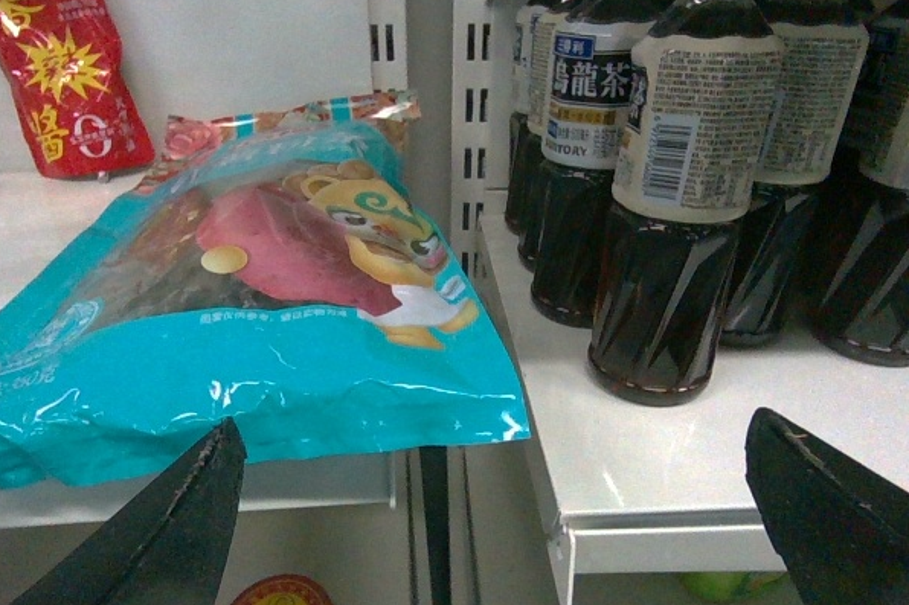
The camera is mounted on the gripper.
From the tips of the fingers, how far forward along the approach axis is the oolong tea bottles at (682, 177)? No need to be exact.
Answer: 18 centimeters
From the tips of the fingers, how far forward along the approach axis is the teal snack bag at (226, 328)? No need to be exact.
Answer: 11 centimeters
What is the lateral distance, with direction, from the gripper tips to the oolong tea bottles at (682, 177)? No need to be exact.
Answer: 10 centimeters right
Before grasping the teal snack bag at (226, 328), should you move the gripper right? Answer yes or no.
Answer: No
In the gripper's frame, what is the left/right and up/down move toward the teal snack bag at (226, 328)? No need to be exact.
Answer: 8 centimeters left, 5 centimeters down
